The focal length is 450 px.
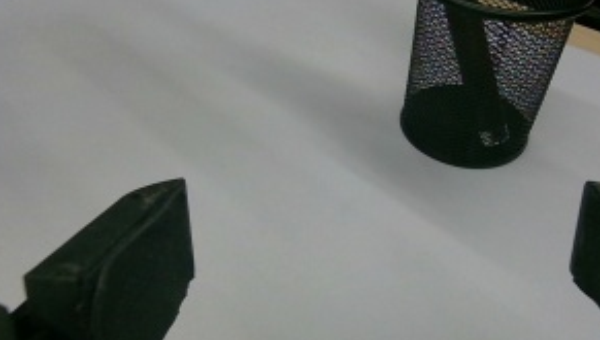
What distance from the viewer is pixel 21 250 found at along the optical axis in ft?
0.747

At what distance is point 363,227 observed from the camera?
9.00 inches

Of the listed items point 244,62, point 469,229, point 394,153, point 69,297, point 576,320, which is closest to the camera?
point 69,297

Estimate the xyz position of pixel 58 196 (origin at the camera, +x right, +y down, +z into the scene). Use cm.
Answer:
(-12.9, 1.5, 25.3)

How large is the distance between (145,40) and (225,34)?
0.065 meters

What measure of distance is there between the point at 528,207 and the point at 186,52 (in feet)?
0.903

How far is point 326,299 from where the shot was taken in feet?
0.655

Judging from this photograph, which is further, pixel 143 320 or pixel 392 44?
pixel 392 44

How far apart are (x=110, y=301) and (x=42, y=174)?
0.235 m

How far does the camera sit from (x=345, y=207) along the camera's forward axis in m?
0.240

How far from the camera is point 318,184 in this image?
0.253 meters

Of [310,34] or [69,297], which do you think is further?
[310,34]

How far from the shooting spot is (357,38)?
1.239ft

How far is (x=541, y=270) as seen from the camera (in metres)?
0.205

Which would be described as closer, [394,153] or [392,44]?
[394,153]

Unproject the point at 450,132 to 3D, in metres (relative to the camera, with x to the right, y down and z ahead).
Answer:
(0.086, -0.021, 0.250)

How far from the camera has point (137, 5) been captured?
430mm

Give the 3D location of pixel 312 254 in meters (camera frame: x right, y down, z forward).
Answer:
(0.006, 0.041, 0.218)

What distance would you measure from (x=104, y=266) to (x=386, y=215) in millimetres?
187

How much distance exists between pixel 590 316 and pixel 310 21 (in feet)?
1.037

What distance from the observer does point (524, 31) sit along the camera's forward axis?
0.665 feet

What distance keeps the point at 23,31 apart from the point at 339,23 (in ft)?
0.869

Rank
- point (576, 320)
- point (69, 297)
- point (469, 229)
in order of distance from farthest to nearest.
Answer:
point (469, 229) > point (576, 320) > point (69, 297)
